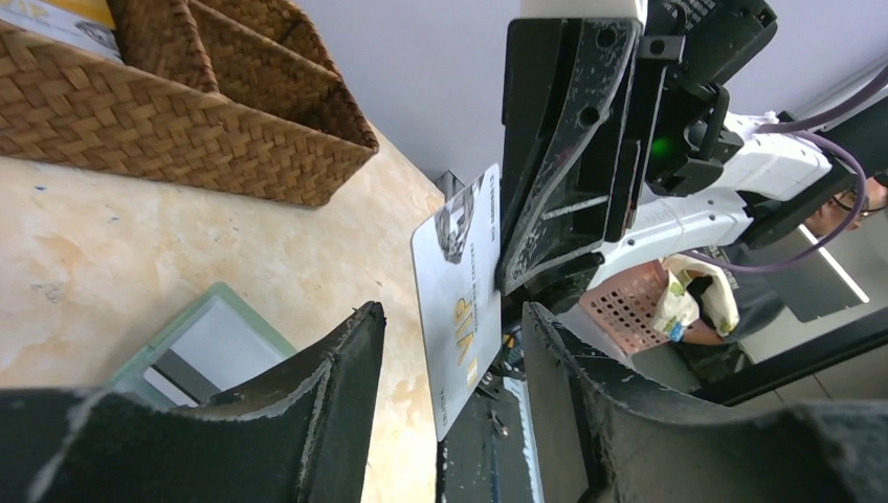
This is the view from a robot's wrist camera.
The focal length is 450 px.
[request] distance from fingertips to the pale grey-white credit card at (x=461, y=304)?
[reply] 0.5 cm
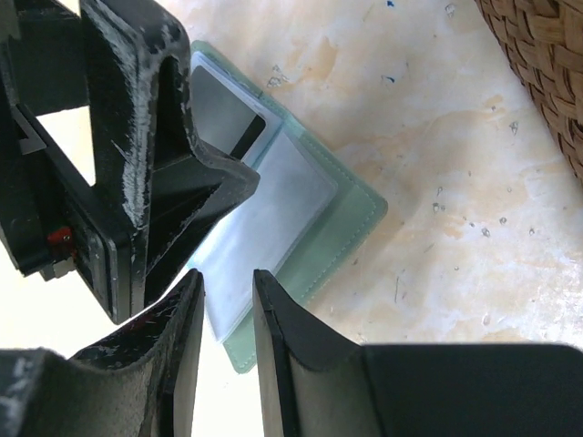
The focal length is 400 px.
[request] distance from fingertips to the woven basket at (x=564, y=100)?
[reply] 12.1 cm
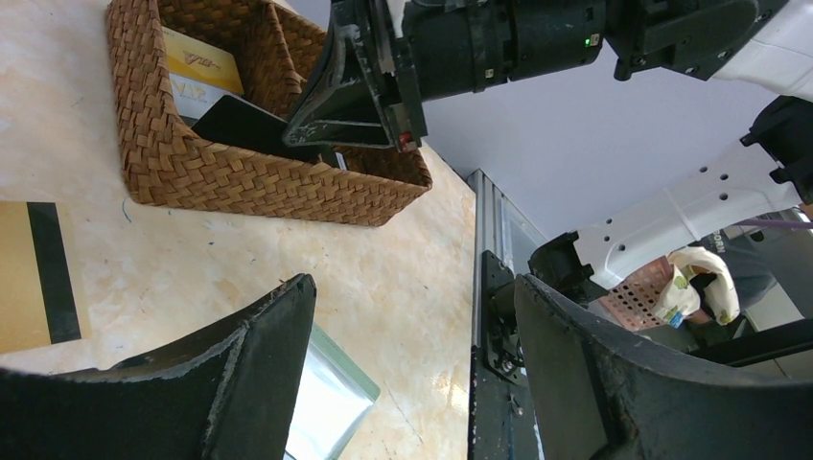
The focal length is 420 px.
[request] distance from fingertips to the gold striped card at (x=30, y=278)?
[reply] 21.7 cm
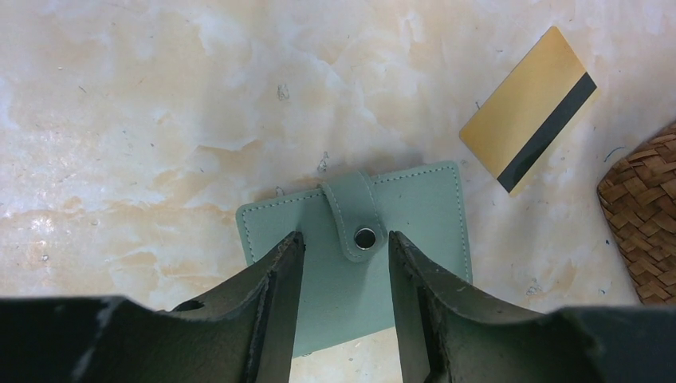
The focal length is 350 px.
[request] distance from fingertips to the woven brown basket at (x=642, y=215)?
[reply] 17.6 cm
